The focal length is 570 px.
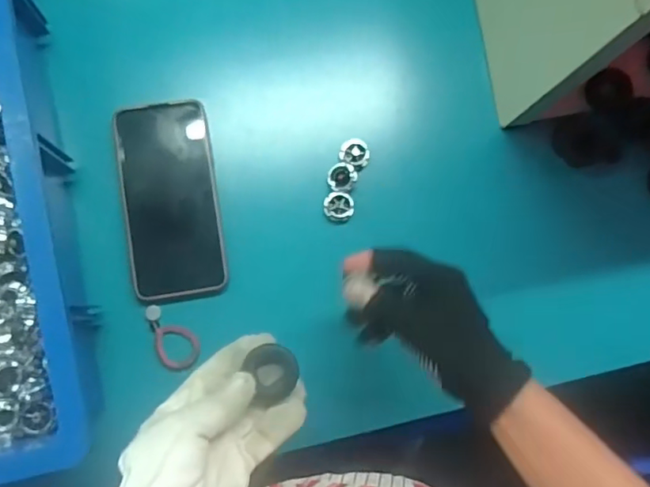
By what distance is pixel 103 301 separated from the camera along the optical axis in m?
0.499

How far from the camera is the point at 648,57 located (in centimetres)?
55.1

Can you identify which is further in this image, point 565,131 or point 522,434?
point 565,131

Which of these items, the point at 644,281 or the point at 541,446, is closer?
the point at 541,446

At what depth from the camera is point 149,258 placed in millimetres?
487

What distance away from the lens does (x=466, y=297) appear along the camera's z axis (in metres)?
0.378

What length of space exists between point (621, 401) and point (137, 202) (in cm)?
202.7

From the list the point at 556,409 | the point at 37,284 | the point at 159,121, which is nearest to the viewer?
the point at 556,409

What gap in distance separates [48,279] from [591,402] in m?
2.102

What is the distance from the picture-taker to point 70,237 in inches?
19.63

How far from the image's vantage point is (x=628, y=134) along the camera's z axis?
1.806ft

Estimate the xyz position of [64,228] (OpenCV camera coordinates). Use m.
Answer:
(-0.227, -0.013, 0.497)

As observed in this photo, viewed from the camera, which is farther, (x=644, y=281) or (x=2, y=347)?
(x=644, y=281)

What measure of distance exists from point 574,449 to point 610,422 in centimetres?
197.6

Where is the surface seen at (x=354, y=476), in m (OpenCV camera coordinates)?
(0.021, 0.165, 0.404)

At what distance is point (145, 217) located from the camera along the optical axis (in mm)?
492

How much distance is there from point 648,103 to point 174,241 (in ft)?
1.504

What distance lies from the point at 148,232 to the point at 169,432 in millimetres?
205

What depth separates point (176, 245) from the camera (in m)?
0.490

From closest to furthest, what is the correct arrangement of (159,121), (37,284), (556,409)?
1. (556,409)
2. (37,284)
3. (159,121)

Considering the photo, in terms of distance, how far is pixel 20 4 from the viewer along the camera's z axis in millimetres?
496

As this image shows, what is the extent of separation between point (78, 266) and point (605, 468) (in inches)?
16.80

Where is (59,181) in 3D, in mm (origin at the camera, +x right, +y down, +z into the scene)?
(-233, -54, 500)
